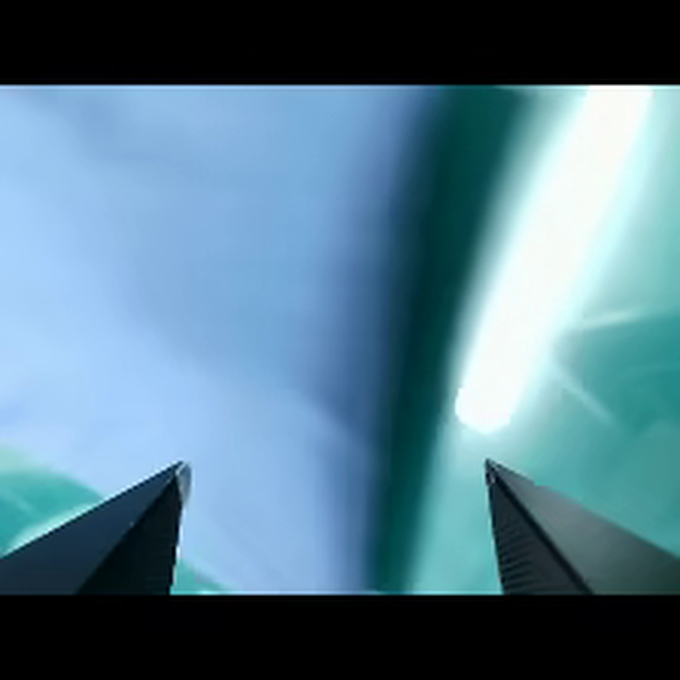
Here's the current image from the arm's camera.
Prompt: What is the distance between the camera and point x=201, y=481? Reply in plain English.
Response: The estimated depth of point x=201, y=481 from the camera is 29.3 centimetres.

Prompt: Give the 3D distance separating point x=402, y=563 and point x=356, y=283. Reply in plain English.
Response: The segment joining point x=402, y=563 and point x=356, y=283 has a length of 9.6 centimetres.

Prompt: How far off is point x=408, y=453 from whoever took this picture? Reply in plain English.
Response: The distance from the camera to point x=408, y=453 comes out to 22.6 centimetres.

